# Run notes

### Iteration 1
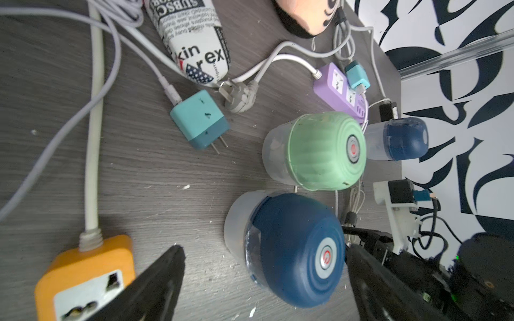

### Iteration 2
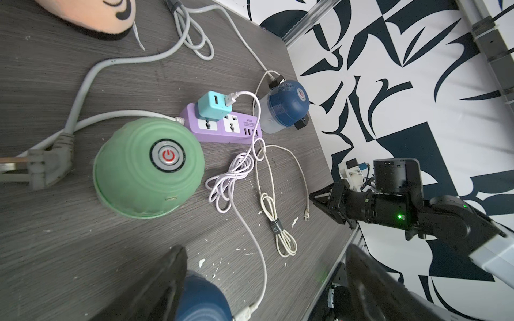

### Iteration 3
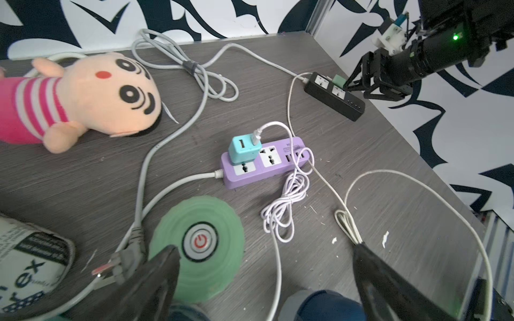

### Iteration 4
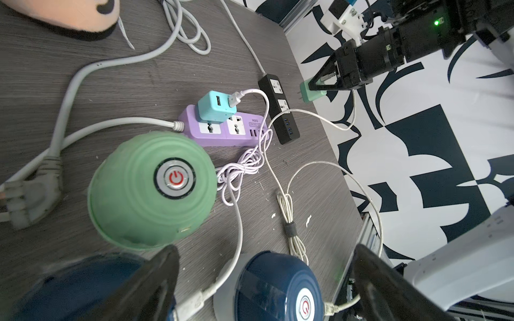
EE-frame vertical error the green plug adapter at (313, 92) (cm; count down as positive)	-3
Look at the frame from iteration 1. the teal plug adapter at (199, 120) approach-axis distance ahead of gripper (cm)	11
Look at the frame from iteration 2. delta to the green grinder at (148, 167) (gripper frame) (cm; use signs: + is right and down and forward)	[-9, -2, +6]
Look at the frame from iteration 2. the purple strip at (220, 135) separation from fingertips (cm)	24
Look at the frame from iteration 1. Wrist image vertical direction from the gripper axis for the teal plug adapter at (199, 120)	up
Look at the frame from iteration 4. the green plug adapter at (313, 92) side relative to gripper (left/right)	right
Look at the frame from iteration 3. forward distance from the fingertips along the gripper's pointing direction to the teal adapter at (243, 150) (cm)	16
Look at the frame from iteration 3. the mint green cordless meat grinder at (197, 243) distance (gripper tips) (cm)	8
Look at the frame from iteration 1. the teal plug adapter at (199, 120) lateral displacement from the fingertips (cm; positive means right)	-6
